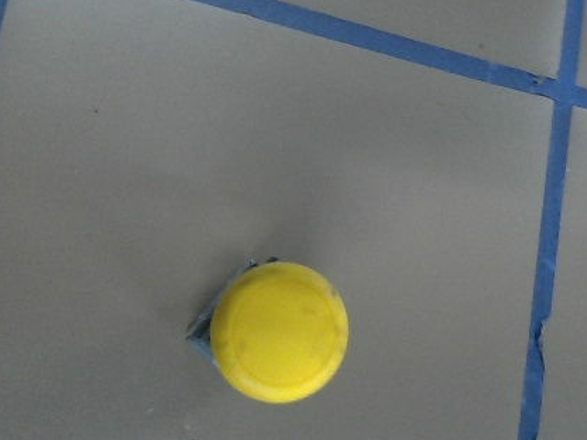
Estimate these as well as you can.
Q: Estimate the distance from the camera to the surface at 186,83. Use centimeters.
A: about 25.9 cm
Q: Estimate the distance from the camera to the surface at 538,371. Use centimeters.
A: about 27.7 cm
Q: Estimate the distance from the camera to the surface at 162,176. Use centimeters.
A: about 25.3 cm
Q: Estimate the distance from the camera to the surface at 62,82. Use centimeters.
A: about 25.0 cm
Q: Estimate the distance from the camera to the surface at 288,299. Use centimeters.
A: about 18.2 cm
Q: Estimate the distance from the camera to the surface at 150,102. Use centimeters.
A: about 25.5 cm
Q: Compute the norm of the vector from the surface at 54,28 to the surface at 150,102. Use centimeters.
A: about 4.3 cm
